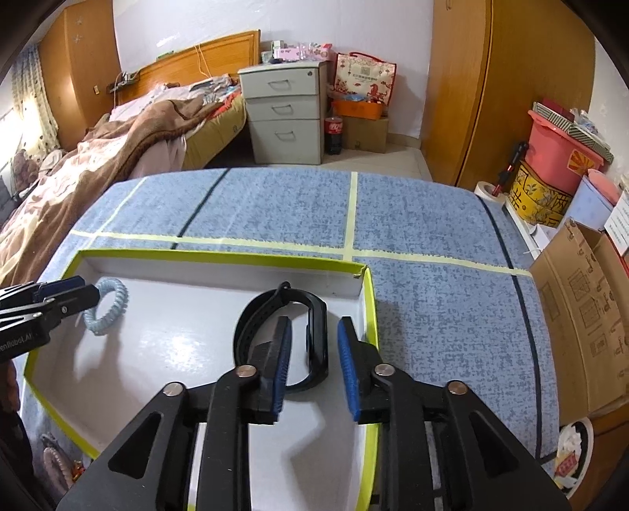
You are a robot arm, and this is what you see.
(1) From the camera's point of view, is the spot at (138, 196) or the spot at (277, 263) farther away?
Solution: spot at (138, 196)
(2) Tell which is farther away: the spot at (132, 235) or the spot at (415, 247).
Solution: spot at (132, 235)
(3) Which is the more distant of the spot at (259, 153) and the spot at (158, 372)?
Solution: spot at (259, 153)
(4) Kindly provide the distance between the spot at (259, 153) and the spot at (415, 247). Use cm. Just the number.
Solution: 127
(5) Can you tell how far the spot at (446, 121) is from the camera in cm? Just the number.
Solution: 84
(6) what's the real distance the spot at (132, 235) to the spot at (277, 263)
Use cm. Just the number.
Solution: 19
(7) In three-dimensional space, how far apart are the spot at (138, 196) and the spot at (446, 121) in cm? Just the number.
Solution: 117
